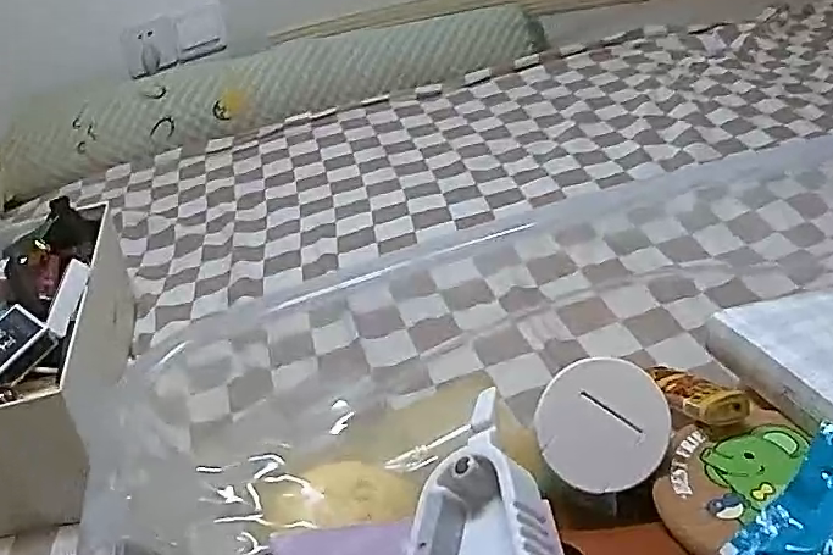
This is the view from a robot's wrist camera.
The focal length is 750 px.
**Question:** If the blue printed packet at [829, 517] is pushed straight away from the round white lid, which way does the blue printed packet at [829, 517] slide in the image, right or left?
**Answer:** right

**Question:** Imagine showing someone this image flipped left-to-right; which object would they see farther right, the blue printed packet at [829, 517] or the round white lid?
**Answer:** the round white lid

